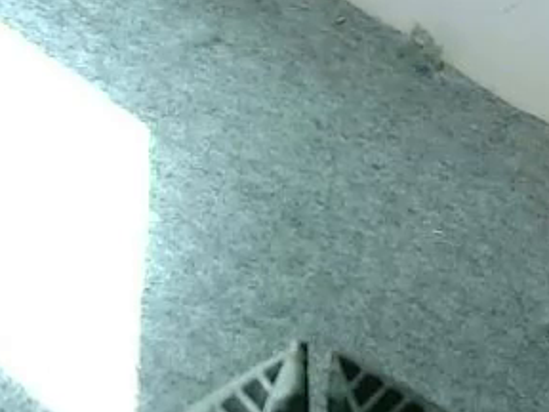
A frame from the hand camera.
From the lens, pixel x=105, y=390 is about 28.8 cm away.
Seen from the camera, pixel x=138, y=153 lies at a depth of 37.7 cm.
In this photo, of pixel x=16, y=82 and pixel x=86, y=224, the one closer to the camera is pixel x=86, y=224.
